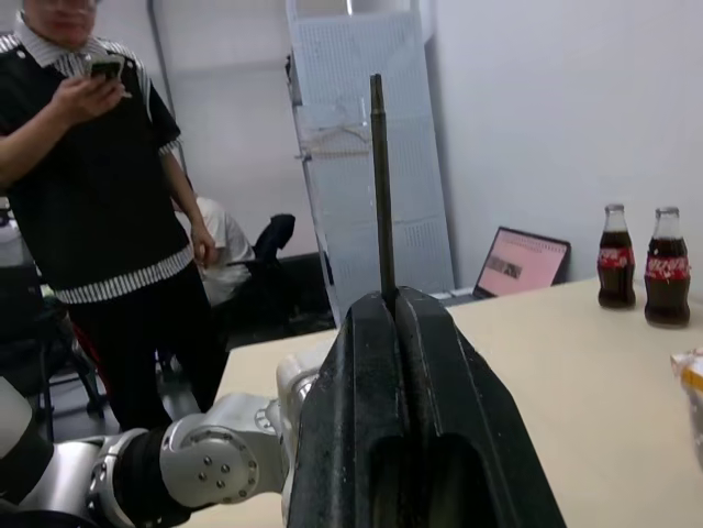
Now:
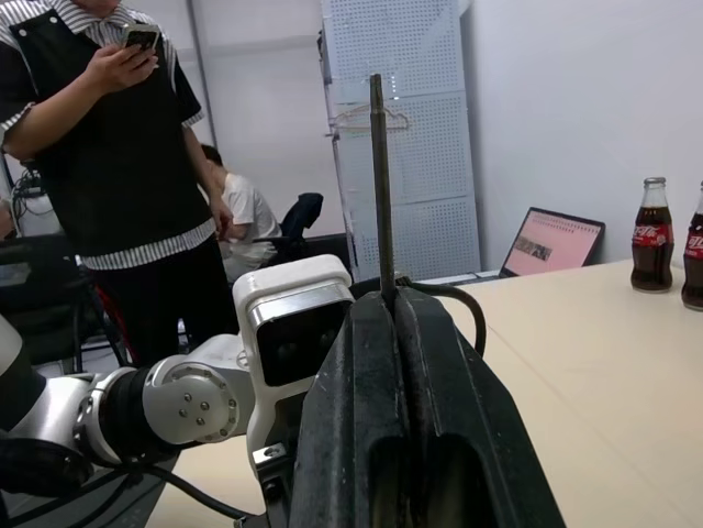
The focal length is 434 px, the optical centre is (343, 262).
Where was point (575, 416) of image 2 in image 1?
[558, 439]
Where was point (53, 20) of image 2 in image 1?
[21, 54]
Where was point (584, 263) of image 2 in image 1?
[554, 281]
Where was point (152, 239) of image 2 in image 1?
[127, 269]
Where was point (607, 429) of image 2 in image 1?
[589, 451]
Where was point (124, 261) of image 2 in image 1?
[99, 293]
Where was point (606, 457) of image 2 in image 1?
[590, 479]
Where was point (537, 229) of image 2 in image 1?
[507, 248]
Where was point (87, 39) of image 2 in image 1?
[55, 71]
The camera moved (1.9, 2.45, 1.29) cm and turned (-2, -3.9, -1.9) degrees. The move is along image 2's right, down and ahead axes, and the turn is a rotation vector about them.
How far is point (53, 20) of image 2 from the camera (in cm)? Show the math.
In image 1: (21, 54)
Lens distortion: small
With the camera's turn undone = (21, 54) rotated by (2, 3.9, 1.9) degrees = (67, 35)
Parallax in y = 35 − 20 = 15 px
Pixels from centre = 35 − 262 = -227 px
Depth = (focal length × move down − pixels from centre × move ahead) ÷ parallax = (434 × 2.45 − (-227) × 1.29) ÷ 15 = (1063.3 − (-292.83)) ÷ 15 = 1356.13 ÷ 15 = 90.4 cm
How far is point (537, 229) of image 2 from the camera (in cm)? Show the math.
In image 1: (507, 248)
Lens distortion: small
With the camera's turn undone = (507, 248) rotated by (2, 3.9, 1.9) degrees = (543, 238)
Parallax in y = 238 − 229 = 9 px, too small to triangulate
Depth ≈ 124.3 cm
